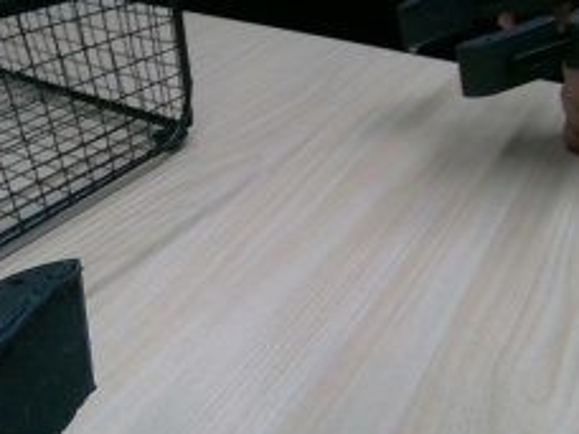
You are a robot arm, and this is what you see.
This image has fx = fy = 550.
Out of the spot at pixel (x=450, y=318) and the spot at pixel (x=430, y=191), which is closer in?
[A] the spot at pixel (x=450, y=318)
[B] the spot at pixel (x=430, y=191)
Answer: A
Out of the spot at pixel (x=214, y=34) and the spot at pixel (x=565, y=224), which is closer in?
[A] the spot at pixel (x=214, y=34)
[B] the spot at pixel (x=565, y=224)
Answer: B
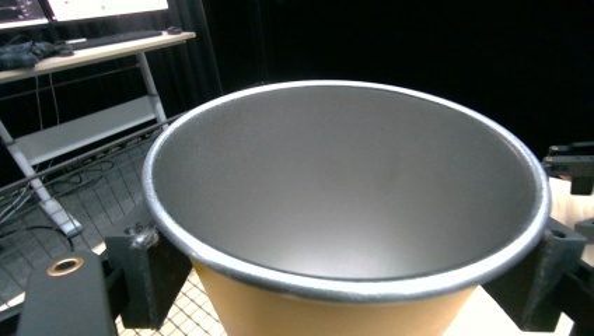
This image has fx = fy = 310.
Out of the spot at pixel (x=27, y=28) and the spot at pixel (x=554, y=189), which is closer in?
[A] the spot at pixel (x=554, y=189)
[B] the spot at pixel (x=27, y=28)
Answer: A
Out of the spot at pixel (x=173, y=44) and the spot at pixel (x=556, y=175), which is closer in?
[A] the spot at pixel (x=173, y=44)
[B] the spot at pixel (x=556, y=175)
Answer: B
